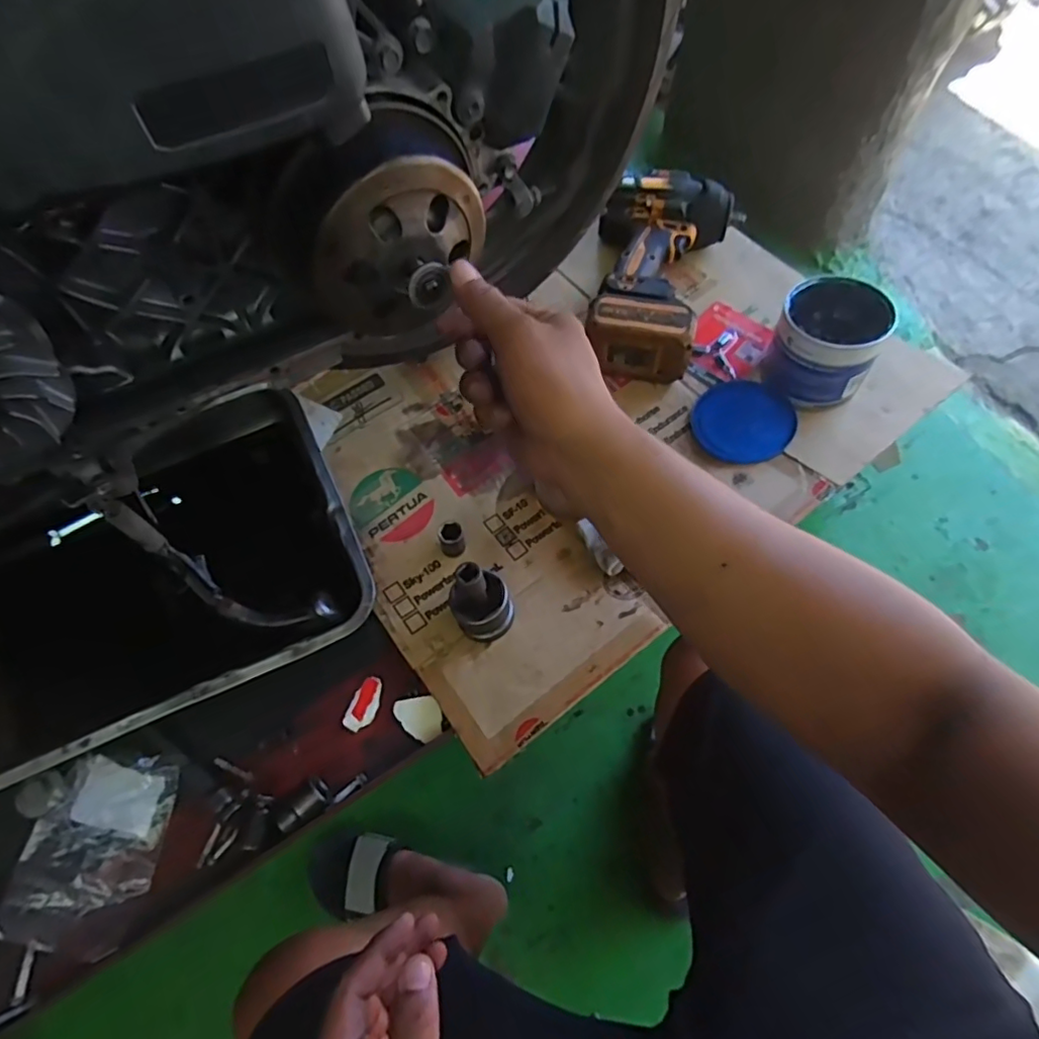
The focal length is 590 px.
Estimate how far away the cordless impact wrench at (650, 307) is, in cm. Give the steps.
Opposite edges: (678, 170), (615, 378)
Physical size parallel to the image plane ≈ 25.2 cm
Size in the image = √((678 − 615)² + (378 − 170)²) = 217 px
Distance from the camera = focal length × physical size ÷ size in the image = 590 × 25.2 ÷ 217 = 68.5 cm
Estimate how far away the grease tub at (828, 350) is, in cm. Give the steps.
Opposite edges: (870, 284), (794, 406)
Physical size parallel to the image plane ≈ 15.0 cm
Size in the image = √((870 − 794)² + (406 − 284)²) = 144 px
Distance from the camera = focal length × physical size ÷ size in the image = 590 × 15.0 ÷ 144 = 61.5 cm
